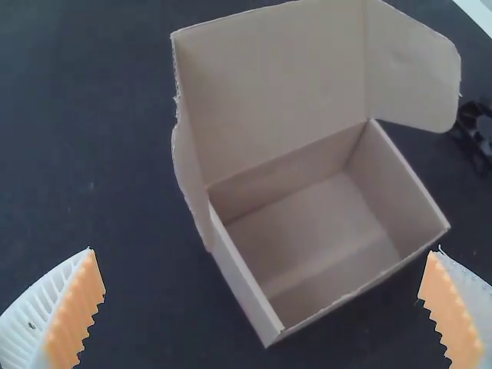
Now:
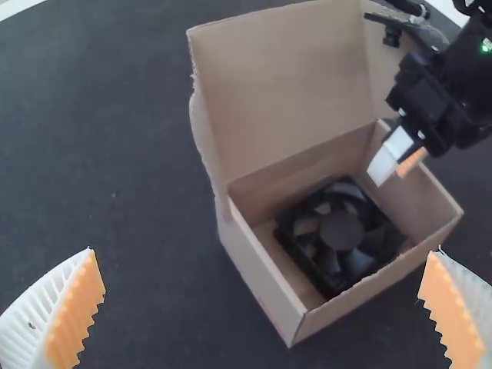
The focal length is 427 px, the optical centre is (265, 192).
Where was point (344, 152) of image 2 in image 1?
[333, 149]
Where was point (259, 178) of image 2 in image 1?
[242, 178]
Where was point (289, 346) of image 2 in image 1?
[266, 346]
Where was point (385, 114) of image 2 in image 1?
[379, 115]
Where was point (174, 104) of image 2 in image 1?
[157, 81]
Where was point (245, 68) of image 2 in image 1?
[233, 70]
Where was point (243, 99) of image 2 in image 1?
[229, 102]
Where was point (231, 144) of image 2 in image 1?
[215, 148]
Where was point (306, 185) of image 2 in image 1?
[290, 180]
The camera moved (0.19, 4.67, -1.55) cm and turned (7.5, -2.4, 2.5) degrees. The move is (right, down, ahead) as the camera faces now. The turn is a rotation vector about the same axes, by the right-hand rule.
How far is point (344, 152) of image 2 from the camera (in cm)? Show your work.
Match in image 1: (333, 149)
Lens distortion: small
Corrected for the turn = (333, 149) rotated by (-7.5, 2.4, -2.5) degrees = (350, 202)
Shift in y = 202 − 152 = 50 px
Pixels from centre = 202 − 192 = 10 px
Depth = (focal length × move down − pixels from centre × move ahead) / shift = (427 × 4.67 − 10 × (-1.55)) / 50 = (1994.09 − (-15.5)) / 50 = 2009.59 / 50 = 40.2 cm
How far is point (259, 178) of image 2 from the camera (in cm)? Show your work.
Match in image 1: (242, 178)
Lens distortion: small
Corrected for the turn = (242, 178) rotated by (-7.5, 2.4, -2.5) degrees = (260, 235)
Shift in y = 235 − 178 = 57 px
Pixels from centre = 235 − 192 = 43 px
Depth = (focal length × move down − pixels from centre × move ahead) / shift = (427 × 4.67 − 43 × (-1.55)) / 57 = (1994.09 − (-66.65)) / 57 = 2060.74 / 57 = 36.2 cm
